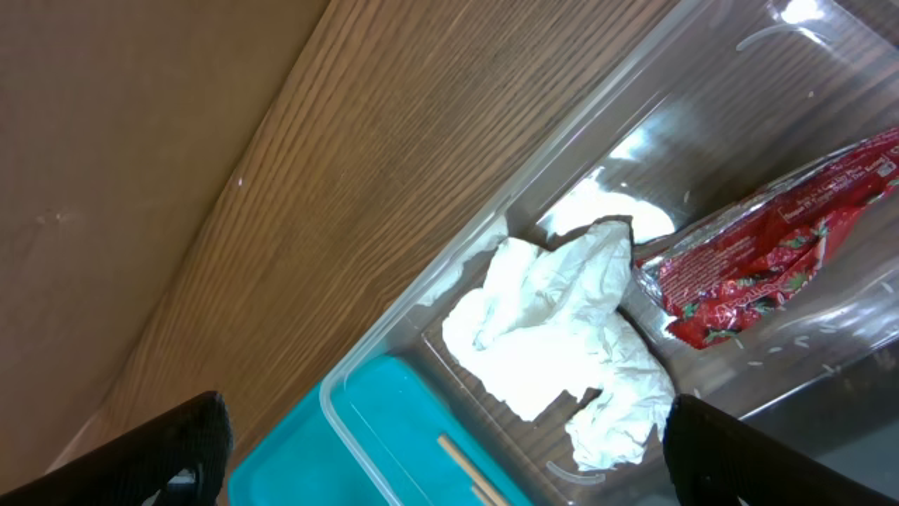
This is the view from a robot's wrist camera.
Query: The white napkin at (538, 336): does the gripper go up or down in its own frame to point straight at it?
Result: Down.
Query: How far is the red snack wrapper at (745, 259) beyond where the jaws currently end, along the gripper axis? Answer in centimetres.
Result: Around 12.0 centimetres.
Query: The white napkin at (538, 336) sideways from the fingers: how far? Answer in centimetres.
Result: Right 5.2 centimetres.
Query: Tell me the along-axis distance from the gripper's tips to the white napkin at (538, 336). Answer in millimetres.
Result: Around 145 millimetres.
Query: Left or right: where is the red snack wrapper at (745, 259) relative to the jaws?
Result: Right.
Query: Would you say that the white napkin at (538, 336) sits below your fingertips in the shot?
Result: No.
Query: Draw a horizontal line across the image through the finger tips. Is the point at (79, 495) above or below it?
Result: Below.
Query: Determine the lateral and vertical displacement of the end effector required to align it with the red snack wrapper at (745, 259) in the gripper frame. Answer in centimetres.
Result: Right 14.0 centimetres / down 2.0 centimetres.
